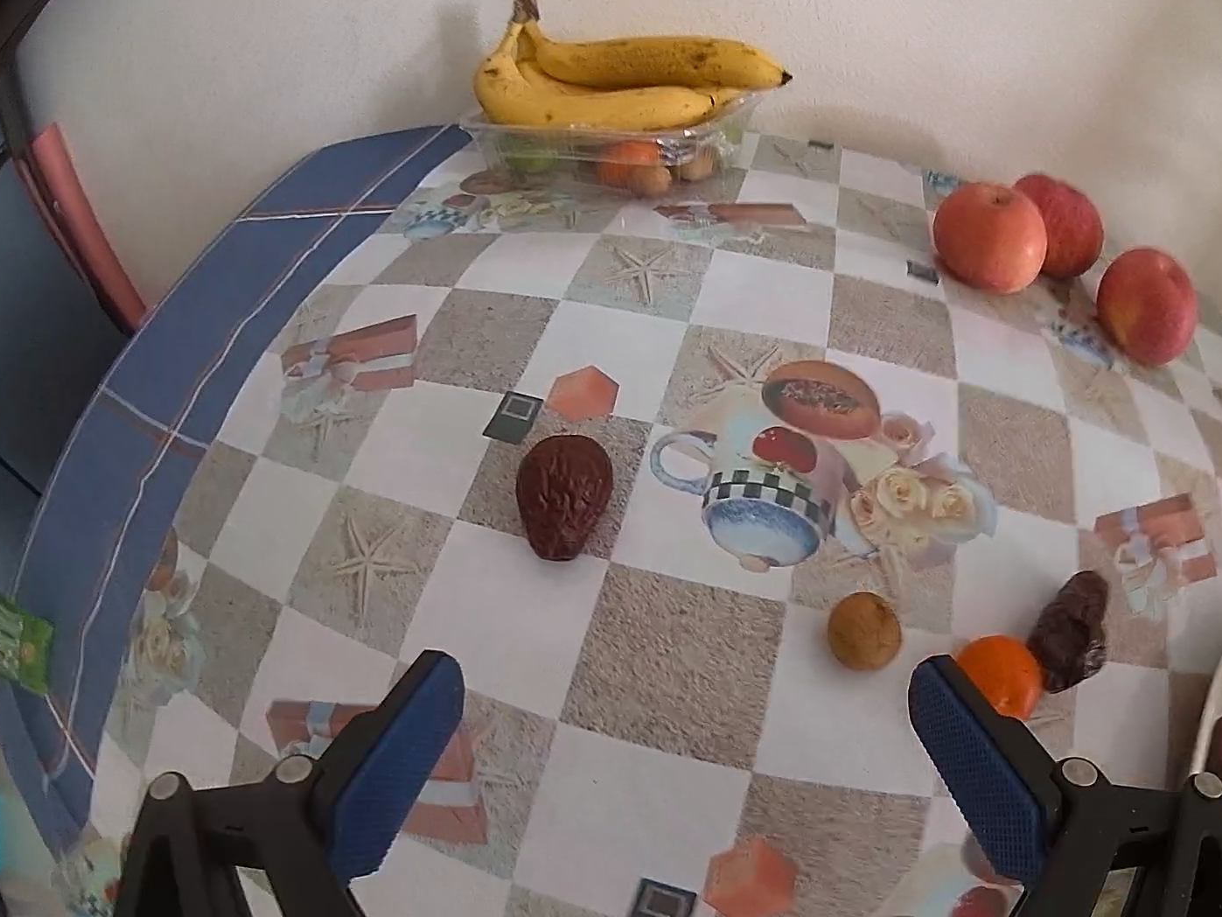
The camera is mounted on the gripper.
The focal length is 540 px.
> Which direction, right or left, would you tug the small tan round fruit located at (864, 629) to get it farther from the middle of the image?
Right.
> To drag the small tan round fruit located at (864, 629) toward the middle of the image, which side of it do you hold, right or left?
Left.
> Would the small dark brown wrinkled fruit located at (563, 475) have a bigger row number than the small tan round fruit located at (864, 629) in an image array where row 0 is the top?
No.
